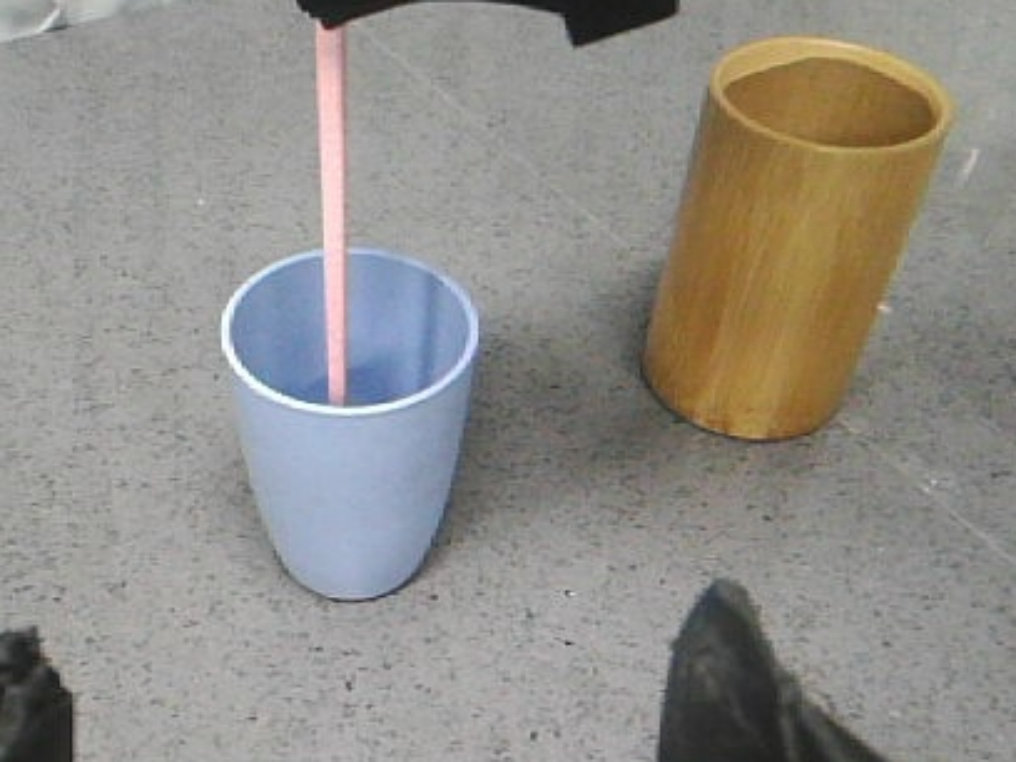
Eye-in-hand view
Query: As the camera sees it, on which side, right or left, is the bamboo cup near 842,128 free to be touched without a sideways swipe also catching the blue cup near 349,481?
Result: Right.
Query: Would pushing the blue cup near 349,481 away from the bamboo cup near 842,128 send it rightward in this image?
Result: No.
